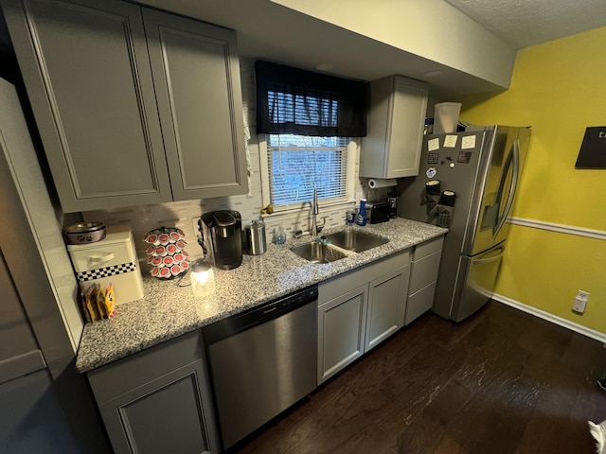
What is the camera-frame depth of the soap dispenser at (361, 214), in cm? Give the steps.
Edges: (363, 199), (360, 226)
True size across the view ≈ 24.9 cm
Size in the image = √((363 - 360)² + (226 - 199)²) = 27 px
Focal length ≈ 240 px
Distance = focal length × true size / size in the image = 240 × 24.9 / 27 = 221.3 cm
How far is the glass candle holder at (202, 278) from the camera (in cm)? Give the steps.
Edges: (200, 259), (203, 297)
True size across the view ≈ 18.2 cm
Size in the image = √((203 - 200)² + (297 - 259)²) = 38 px
Distance = focal length × true size / size in the image = 240 × 18.2 / 38 = 114.9 cm
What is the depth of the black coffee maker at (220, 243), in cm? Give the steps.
Edges: (222, 209), (222, 269)
True size across the view ≈ 35.0 cm
Size in the image = 269 - 209 = 60 px
Distance = focal length × true size / size in the image = 240 × 35.0 / 60 = 140.0 cm
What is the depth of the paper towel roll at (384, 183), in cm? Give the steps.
Edges: (367, 183), (396, 183)
True size across the view ≈ 27.5 cm
Size in the image = 396 - 367 = 29 px
Distance = focal length × true size / size in the image = 240 × 27.5 / 29 = 227.6 cm
